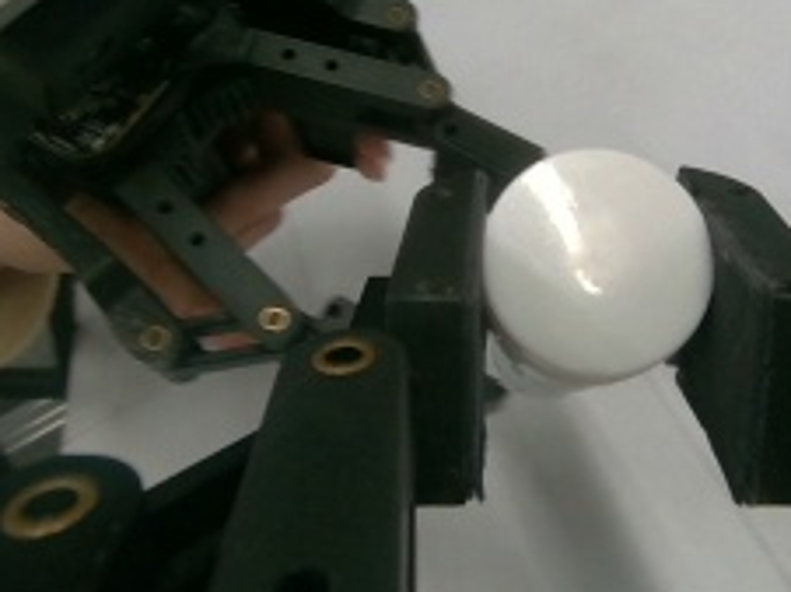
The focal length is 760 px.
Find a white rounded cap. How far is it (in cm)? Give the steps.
Location: (593, 239)
Edges: (583, 154), (610, 380)
Size in the image = √((610 − 583)² + (380 − 154)²) = 228 px
Actual size ≈ 2.7 cm
Distance from the camera = focal length × actual size / size in the image = 760 × 2.7 / 228 = 9.0 cm
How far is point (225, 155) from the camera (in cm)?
19.7
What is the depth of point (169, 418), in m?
0.277
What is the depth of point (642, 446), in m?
0.208
